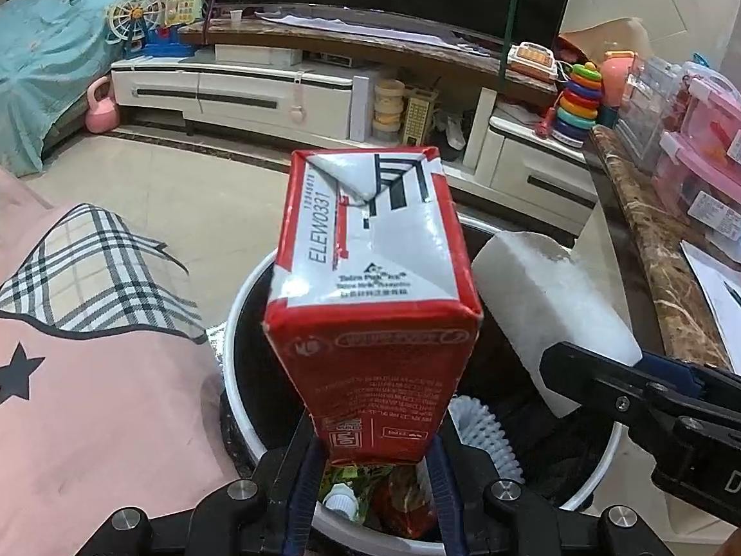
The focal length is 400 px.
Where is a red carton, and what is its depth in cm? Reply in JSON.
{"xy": [371, 322], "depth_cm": 5.7}
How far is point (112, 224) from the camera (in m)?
0.265
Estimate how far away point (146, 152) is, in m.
1.266
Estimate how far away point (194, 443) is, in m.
0.162
